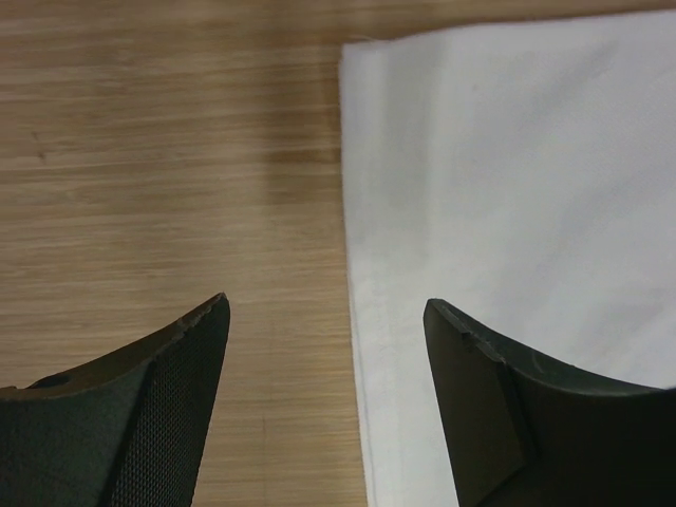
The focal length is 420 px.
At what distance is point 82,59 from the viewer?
6.24 inches

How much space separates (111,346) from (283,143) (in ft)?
0.489

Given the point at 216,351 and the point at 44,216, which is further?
the point at 44,216

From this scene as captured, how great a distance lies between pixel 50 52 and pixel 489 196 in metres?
0.187

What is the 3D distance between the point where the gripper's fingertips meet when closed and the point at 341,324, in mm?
70

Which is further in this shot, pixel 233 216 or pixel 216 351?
pixel 233 216

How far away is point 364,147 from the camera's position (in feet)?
0.571

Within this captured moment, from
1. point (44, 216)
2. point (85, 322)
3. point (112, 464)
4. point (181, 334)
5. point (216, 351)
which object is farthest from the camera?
point (85, 322)

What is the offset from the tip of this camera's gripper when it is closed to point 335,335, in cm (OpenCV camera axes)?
(0.1, 2.4, 7.1)

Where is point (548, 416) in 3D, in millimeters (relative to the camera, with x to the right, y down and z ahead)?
(34, 26, 67)

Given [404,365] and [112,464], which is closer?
[112,464]

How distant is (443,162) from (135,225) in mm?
142

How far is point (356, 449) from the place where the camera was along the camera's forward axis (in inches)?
10.31

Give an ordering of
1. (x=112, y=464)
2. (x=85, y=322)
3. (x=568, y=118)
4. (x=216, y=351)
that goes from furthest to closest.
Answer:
(x=85, y=322), (x=568, y=118), (x=216, y=351), (x=112, y=464)

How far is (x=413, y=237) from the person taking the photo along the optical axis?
0.633 feet

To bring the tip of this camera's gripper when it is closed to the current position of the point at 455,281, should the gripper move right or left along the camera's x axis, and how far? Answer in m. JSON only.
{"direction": "right", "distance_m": 0.061}

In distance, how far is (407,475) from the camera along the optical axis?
0.275 metres

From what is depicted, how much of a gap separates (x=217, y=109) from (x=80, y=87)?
54 millimetres

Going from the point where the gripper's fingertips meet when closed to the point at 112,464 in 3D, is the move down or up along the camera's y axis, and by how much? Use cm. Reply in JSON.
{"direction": "down", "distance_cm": 1.7}

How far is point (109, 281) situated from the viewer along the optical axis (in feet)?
0.673

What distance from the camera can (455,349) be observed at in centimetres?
11.5

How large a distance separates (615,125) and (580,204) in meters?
0.035

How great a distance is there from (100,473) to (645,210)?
0.222 m

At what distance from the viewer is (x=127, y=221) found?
0.623ft

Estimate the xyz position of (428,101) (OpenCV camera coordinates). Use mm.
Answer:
(36, -62, 165)

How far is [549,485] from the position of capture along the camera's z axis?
0.070 m

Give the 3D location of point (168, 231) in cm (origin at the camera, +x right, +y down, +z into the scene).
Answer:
(-7.9, -1.1, 19.2)
